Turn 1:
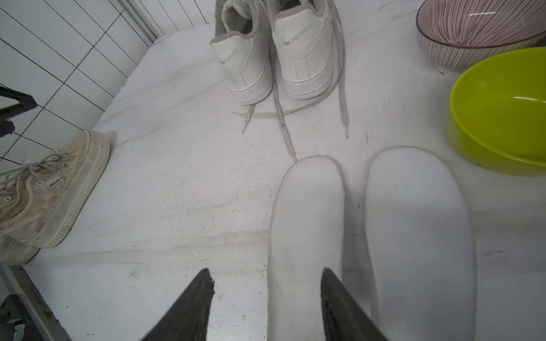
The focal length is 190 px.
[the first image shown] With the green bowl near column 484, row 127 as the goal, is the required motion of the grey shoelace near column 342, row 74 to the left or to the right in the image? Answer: right
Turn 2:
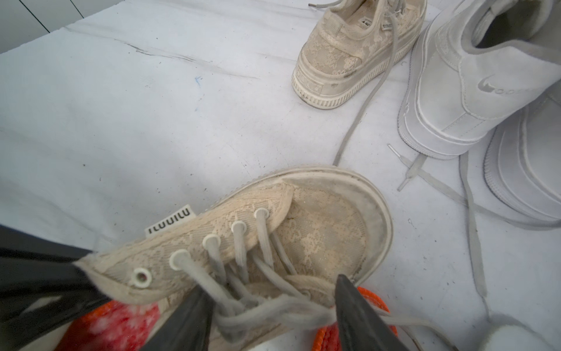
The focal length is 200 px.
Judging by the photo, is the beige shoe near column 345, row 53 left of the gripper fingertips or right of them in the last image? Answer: right
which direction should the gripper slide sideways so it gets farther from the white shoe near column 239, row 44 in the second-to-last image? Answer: right
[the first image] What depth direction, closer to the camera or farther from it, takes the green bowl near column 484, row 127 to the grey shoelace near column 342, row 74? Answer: farther
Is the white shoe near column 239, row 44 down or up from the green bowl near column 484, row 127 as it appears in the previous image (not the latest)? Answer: up
